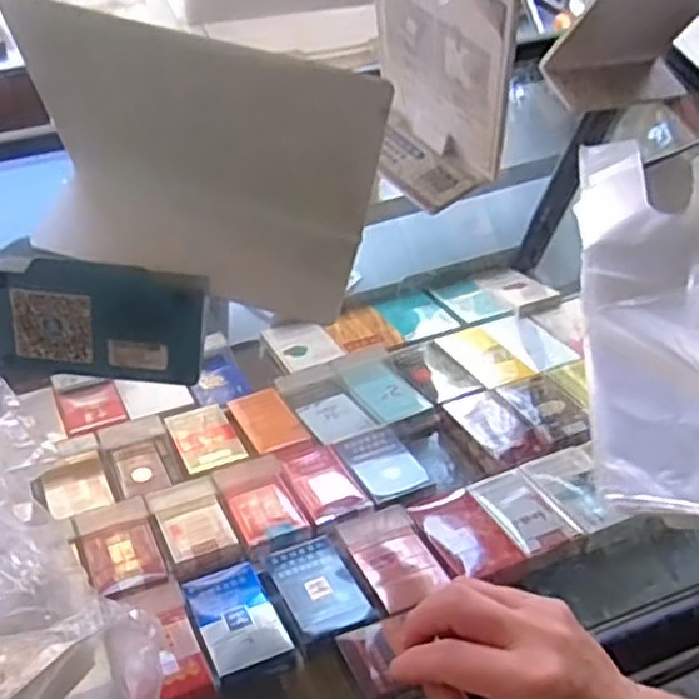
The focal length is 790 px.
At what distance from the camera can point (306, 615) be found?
0.55 meters

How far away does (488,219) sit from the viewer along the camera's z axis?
97.6cm

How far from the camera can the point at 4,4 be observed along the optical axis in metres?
0.41

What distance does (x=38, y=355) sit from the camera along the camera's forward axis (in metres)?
0.45

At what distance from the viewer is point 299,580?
57.3cm

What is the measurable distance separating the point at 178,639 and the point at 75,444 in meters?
0.25

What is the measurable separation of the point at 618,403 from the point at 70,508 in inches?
17.50

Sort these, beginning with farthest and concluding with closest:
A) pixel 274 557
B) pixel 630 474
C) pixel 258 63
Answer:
1. pixel 274 557
2. pixel 630 474
3. pixel 258 63

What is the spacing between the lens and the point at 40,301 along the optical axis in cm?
42.9

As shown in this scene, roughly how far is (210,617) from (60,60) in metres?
0.37

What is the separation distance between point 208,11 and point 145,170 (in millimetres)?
555

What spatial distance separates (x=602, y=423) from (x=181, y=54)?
1.040ft

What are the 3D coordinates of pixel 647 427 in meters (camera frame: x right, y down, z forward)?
(0.174, 0.050, 0.495)

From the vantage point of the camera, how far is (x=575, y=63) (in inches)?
26.95

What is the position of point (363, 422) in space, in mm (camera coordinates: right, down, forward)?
(9, 70, 728)

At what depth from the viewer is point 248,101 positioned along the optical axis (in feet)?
1.42

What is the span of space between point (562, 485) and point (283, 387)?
0.28 m

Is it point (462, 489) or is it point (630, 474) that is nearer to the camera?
point (630, 474)

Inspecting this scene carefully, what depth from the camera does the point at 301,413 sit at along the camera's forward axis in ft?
2.46

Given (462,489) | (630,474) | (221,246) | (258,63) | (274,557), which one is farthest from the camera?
(462,489)

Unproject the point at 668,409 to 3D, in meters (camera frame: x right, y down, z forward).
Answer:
(0.189, 0.040, 0.505)

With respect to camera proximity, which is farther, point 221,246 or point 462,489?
point 462,489

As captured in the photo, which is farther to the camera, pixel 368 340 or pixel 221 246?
pixel 368 340
